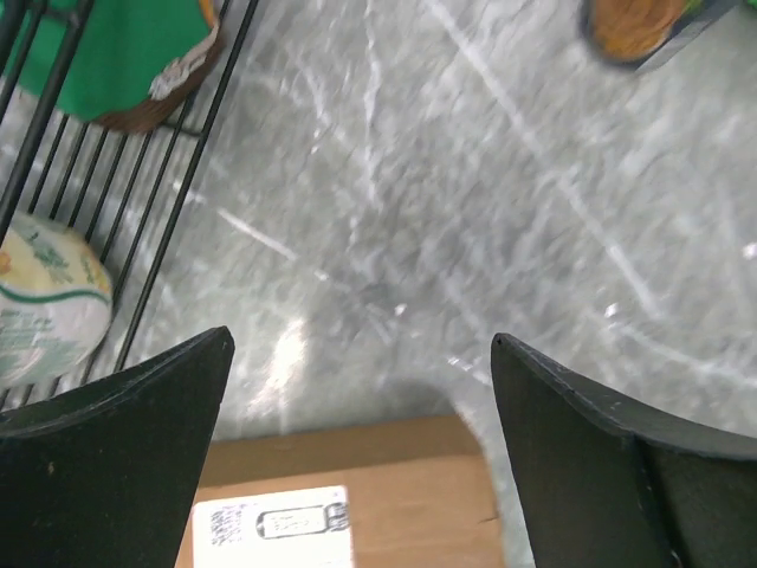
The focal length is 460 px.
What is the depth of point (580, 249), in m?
0.31
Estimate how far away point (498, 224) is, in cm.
31.1
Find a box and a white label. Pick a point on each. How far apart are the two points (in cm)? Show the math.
Box: pixel (411, 479), depth ~ 22.7 cm
White label: pixel (298, 529), depth ~ 22.4 cm
Offset in the image plane ~ 6.0 cm
Depth offset = 22.7 - 22.4 = 0.3 cm
Straight-line distance = sqrt(offset in the image plane**2 + depth offset**2) = sqrt(6.0**2 + 0.3**2) = 6.0 cm
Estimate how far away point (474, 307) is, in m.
0.31
